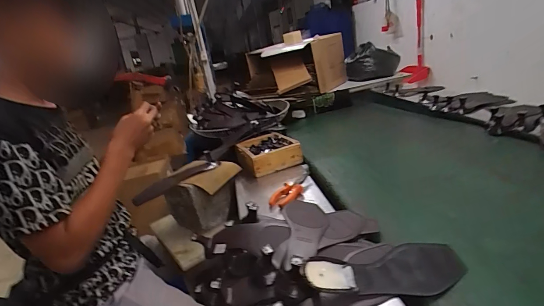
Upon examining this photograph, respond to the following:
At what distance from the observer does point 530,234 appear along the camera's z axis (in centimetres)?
53.9

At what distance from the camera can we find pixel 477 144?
0.882 metres

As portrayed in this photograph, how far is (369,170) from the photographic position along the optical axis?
0.831 meters

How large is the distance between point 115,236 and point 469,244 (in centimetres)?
72.9

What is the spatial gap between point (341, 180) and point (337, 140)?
45.3 centimetres

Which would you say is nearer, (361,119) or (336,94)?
(361,119)

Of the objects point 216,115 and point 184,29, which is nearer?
point 216,115

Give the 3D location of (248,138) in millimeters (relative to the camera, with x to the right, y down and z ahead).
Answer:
(-79, -47, 1086)

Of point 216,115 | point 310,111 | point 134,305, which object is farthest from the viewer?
point 310,111

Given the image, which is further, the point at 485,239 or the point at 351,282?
the point at 485,239

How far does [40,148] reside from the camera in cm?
63.6

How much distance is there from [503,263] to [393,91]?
122.0 cm

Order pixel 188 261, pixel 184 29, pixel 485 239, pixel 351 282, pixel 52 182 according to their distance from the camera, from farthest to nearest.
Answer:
pixel 184 29 > pixel 188 261 > pixel 52 182 > pixel 485 239 > pixel 351 282

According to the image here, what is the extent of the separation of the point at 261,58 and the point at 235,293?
1550 millimetres

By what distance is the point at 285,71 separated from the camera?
184.8 centimetres

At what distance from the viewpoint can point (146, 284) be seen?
0.783m

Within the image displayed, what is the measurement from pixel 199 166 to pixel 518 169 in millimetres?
795

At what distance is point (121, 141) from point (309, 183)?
1.484ft

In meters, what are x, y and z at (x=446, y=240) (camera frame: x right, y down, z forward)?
(0.289, 0.144, 0.542)

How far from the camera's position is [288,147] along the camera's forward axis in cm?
92.8

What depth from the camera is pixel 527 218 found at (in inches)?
22.59

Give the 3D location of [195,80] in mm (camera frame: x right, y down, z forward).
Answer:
(-472, -450, 2017)

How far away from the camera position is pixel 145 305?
27.85 inches
